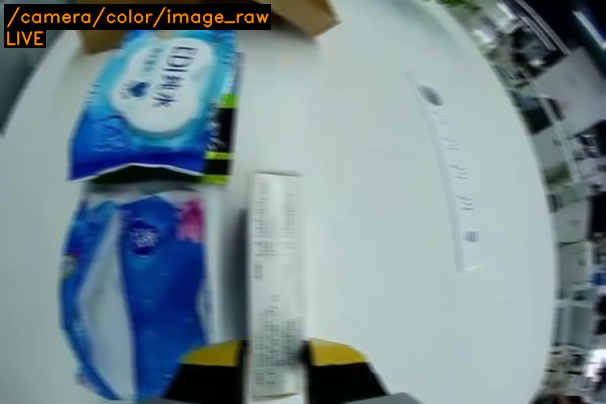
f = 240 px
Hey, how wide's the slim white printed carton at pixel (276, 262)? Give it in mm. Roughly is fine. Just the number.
27
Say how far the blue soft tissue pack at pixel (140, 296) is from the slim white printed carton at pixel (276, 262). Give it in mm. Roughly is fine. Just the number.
69
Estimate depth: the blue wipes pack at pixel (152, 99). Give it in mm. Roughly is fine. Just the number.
140
